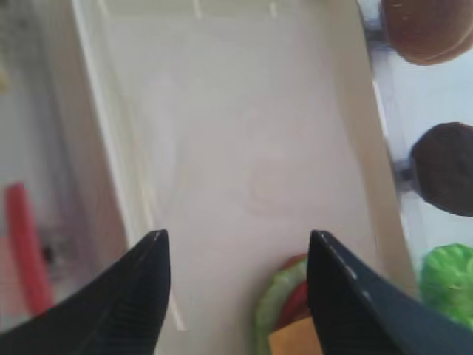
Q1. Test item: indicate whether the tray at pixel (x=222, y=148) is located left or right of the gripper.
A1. left

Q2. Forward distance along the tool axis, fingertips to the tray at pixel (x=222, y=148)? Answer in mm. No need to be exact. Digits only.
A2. 169

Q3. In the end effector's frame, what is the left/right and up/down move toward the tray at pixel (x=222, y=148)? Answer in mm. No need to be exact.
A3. left: 11, down: 24

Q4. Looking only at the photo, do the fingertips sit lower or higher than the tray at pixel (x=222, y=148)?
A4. lower

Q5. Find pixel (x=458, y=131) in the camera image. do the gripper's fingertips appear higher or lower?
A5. lower

